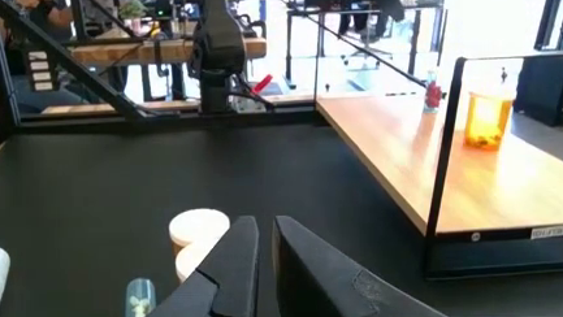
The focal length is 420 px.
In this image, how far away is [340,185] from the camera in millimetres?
545

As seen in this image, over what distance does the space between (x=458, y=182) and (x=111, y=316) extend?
0.33 meters

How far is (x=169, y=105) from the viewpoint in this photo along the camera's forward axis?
0.76m

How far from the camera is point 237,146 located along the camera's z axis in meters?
0.67

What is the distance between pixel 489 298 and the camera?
14.01 inches

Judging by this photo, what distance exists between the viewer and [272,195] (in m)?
0.51

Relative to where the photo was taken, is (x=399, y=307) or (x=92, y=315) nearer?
(x=399, y=307)

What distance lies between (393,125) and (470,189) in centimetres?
19.2

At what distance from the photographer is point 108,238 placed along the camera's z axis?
421 millimetres

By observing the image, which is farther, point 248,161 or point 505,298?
point 248,161

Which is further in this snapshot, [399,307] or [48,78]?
[48,78]

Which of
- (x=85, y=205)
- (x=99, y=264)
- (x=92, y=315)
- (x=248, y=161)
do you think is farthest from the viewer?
(x=248, y=161)

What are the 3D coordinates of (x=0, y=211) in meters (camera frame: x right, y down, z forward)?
(-0.333, 0.062, 0.464)

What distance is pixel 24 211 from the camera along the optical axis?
0.47 m

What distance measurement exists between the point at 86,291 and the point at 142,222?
4.53 inches

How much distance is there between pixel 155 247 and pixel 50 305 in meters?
0.11

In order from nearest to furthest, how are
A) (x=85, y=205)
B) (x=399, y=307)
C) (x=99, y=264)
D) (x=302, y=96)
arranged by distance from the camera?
(x=399, y=307), (x=99, y=264), (x=85, y=205), (x=302, y=96)

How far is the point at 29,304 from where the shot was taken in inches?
12.85

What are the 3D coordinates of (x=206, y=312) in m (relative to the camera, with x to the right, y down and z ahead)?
(-0.011, 0.022, 0.059)

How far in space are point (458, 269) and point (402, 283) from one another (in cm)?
5.2

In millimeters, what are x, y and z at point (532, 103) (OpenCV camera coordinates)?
(1802, -397, 3269)

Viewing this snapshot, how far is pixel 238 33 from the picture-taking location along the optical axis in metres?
0.67

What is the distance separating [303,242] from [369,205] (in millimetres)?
419
